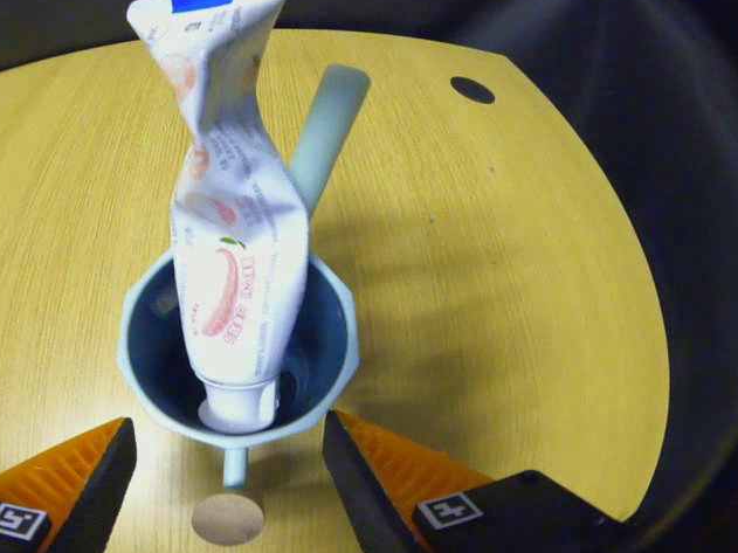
Could you check if point (x=356, y=502) is closer to the camera than 18 centimeters?
A: No
B: Yes
B

Tell me how far into the scene point (x=379, y=75) sits, measured from the camera.
A: 72.8 centimeters
B: 36.2 centimeters
C: 146.5 centimeters
B

Between point (x=281, y=75) and point (x=146, y=195), which is further from where the shot was taken?
A: point (x=281, y=75)
B: point (x=146, y=195)
A

Distance of point (x=329, y=43) from the lens?
A: 130.4 centimeters
B: 70.7 centimeters
C: 38.3 centimeters
C

Which is at a greater distance from the camera, point (x=1, y=495) or point (x=28, y=306)?
A: point (x=28, y=306)
B: point (x=1, y=495)
A

What is the true 3D distance from point (x=1, y=495) to point (x=281, y=75)?
A: 81.9 centimeters
B: 160.5 centimeters
C: 41.8 centimeters
D: 21.3 centimeters
C

